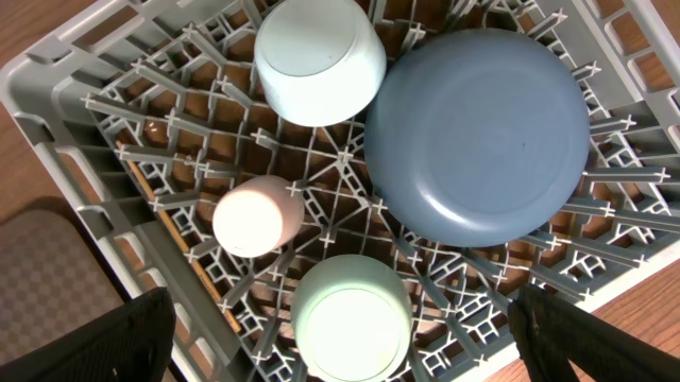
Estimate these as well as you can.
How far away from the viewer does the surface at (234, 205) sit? 10.8 in.
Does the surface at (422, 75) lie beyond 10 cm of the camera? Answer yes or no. Yes.
